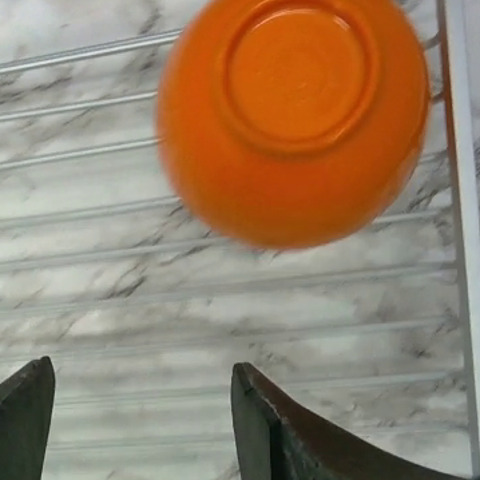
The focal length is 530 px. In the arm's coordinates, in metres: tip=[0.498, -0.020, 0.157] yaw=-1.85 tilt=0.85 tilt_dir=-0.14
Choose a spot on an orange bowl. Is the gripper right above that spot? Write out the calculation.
Orange bowl: at (296, 95)
Going straight down, the gripper lands at: (194, 333)
Offset right in the image ≈ 0.047 m
Offset up in the image ≈ 0.090 m
Image right, in the arm's axes = (cos(yaw), sin(yaw)) = (cos(-1.85), sin(-1.85)) = (-0.276, -0.961)
Image up, in the arm's axes = (-sin(yaw), cos(yaw)) = (0.961, -0.276)
Move = offset right · image right + offset up · image up = 0.047 · (-0.276, -0.961) + 0.090 · (0.961, -0.276) = (0.074, -0.070) m
New position = tip + move = (0.498, -0.020) + (0.074, -0.070) = (0.572, -0.090) m
Distance to move = √(0.074² + (-0.070)²) = 0.102 m
Lined up (within 0.02 m)? 0.102 ≥ 0.02, so no
